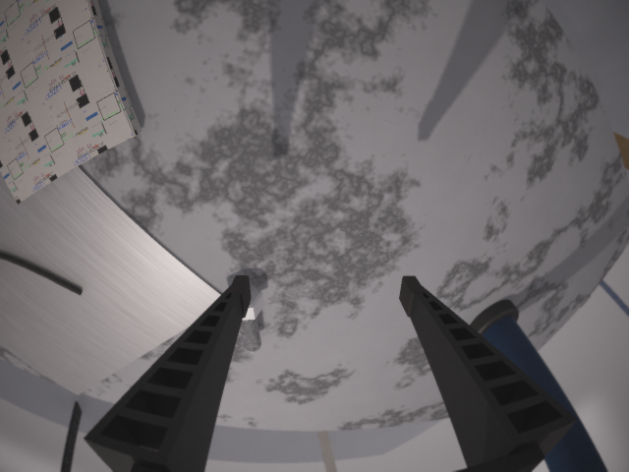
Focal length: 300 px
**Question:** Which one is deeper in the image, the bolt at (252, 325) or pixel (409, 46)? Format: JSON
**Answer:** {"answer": "bolt at (252, 325)"}

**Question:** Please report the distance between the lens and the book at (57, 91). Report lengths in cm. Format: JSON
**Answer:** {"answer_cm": 12.6}

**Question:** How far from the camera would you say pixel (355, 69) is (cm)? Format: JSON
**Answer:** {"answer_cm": 17.6}

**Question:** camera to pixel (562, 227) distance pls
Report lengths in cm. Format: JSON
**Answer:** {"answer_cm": 31.3}

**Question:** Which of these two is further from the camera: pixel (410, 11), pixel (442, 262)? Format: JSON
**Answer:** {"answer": "pixel (442, 262)"}

